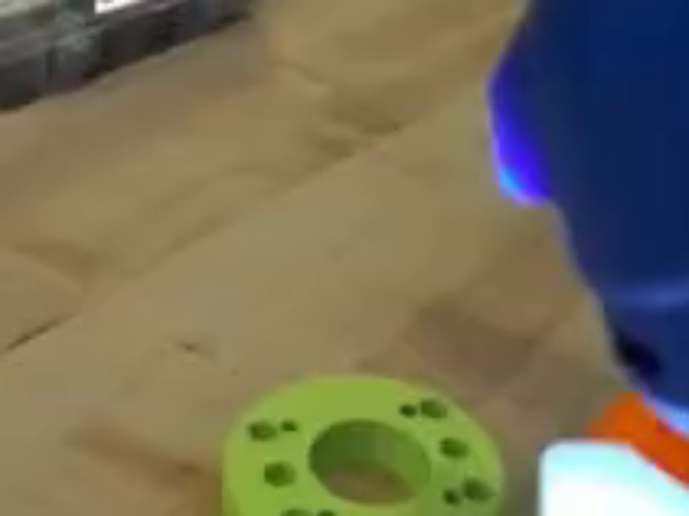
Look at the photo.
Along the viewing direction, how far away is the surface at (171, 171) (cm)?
approximately 51.0 cm

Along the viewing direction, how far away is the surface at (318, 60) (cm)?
approximately 61.6 cm

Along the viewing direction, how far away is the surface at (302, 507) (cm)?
approximately 34.4 cm

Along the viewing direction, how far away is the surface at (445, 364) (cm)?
approximately 43.0 cm

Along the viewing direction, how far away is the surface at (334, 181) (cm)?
approximately 52.1 cm

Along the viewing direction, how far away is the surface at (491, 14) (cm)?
approximately 69.9 cm

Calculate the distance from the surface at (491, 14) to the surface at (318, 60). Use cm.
approximately 13.6 cm

